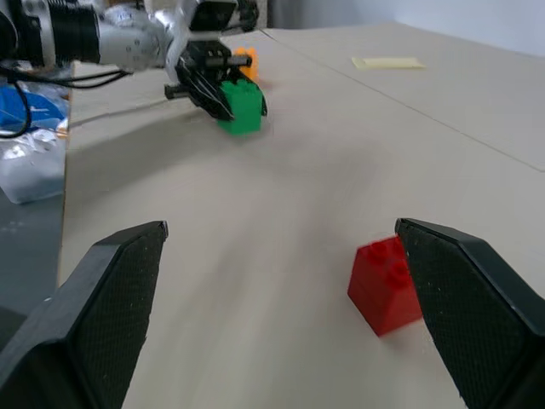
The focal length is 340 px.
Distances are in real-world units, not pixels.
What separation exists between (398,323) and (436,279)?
0.105 m

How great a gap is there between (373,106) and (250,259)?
0.300 metres

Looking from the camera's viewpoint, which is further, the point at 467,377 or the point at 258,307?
the point at 258,307

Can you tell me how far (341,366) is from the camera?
0.527 feet

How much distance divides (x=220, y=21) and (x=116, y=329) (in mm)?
345

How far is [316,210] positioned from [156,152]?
0.174 metres

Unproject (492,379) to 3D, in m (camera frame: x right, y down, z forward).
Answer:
(0.043, 0.033, 0.062)

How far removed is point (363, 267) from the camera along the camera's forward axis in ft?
0.570

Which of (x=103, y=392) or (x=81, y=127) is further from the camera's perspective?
(x=81, y=127)

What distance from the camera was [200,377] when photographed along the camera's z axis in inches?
6.23

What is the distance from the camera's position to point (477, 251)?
0.071 metres

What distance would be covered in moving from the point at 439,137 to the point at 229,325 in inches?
11.80

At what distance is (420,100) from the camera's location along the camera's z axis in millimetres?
441

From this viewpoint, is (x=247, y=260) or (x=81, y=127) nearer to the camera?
(x=247, y=260)

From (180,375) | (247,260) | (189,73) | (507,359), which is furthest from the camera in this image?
(189,73)

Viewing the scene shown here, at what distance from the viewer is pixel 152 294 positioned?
90mm

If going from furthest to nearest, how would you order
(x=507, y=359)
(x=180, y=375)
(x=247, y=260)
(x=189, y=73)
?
(x=189, y=73)
(x=247, y=260)
(x=180, y=375)
(x=507, y=359)

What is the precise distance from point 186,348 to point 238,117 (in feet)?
0.778

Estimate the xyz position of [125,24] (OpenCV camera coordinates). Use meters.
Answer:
(-0.143, -0.182, 0.337)

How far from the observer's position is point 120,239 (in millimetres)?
80

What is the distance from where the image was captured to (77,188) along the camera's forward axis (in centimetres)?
28.3

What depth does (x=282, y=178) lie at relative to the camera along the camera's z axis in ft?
0.953

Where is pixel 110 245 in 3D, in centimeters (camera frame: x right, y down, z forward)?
(-3.5, 1.0, 7.5)
